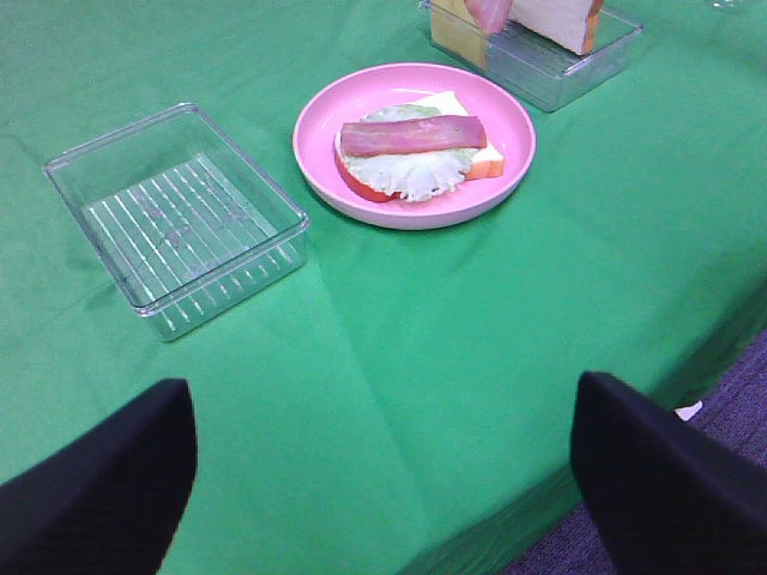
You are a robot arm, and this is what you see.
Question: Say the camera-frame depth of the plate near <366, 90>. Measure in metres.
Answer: Maybe 0.579 metres.

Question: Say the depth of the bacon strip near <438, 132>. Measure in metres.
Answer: Maybe 0.515 metres.

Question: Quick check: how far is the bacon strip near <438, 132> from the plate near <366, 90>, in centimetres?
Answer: Somewhere around 10.6 centimetres.

